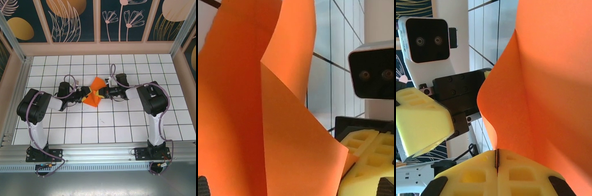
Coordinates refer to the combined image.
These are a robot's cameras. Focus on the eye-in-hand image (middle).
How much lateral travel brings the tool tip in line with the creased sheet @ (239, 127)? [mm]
Estimate: 32 millimeters to the left.
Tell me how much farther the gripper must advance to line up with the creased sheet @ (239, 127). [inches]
It's 2.0 inches.
